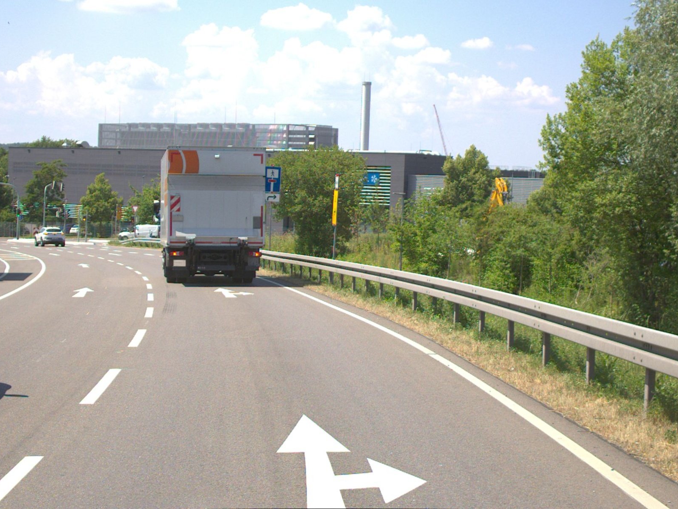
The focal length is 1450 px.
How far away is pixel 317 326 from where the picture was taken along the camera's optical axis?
2224cm

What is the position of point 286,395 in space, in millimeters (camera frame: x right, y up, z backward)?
(-480, -1282, -13289)

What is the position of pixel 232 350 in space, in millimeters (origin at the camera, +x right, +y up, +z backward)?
(-1304, -1174, -17820)

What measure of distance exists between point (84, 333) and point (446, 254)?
52.5 metres

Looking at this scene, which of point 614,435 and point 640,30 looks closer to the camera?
point 614,435

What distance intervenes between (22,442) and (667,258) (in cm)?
3697

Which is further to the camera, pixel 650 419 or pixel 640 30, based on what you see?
pixel 640 30

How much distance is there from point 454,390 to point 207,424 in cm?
344

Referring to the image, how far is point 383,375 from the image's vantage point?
1521 cm

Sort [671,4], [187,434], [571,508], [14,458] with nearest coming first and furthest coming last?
[571,508], [14,458], [187,434], [671,4]

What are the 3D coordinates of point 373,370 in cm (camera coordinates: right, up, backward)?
(38, -124, -1564)

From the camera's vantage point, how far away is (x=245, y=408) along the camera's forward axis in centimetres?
1235

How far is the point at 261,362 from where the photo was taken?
53.9ft

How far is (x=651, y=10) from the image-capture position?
1569 inches

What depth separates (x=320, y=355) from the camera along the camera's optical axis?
17.4 metres

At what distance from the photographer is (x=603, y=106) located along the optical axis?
133 feet

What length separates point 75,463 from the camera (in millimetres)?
9376

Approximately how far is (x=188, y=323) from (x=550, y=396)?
10446 mm

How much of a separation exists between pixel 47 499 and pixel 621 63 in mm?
34255

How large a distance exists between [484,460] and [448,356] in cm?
776

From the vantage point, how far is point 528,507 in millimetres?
8073

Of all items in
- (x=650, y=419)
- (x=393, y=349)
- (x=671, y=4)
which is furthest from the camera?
(x=671, y=4)
